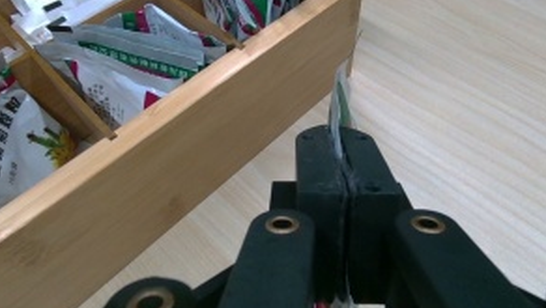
* **viewer distance to pixel 83,53:** 19.2 centimeters
* **direct distance the tea box @ 180,140–pixel 444,81:** 18.5 centimeters
* **the tea box @ 180,140 camera range:** 18.2 centimeters
* **pixel 421,126 or pixel 98,146 in front:** pixel 98,146
* **pixel 444,81 to pixel 225,126 depth separation:** 6.8 centimeters
* **pixel 460,56 vs pixel 12,239 nearer:** pixel 12,239
* **pixel 12,239 to pixel 83,53 straight line:** 8.9 centimeters
